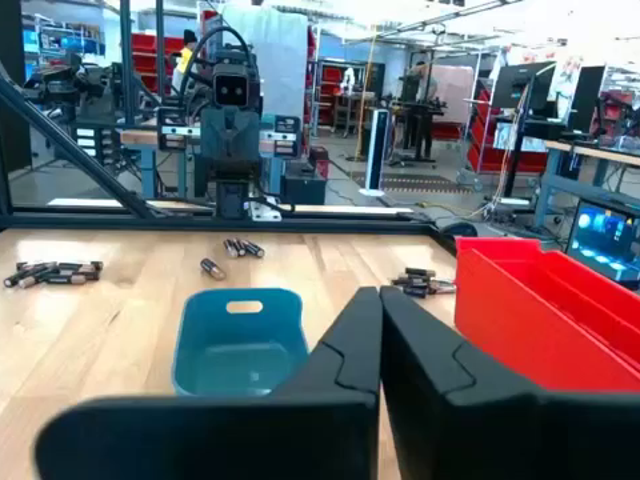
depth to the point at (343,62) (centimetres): 448.5
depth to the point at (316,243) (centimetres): 74.9
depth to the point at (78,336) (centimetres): 43.7
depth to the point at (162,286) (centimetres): 55.6
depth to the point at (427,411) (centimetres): 6.5
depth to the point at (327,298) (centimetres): 55.7
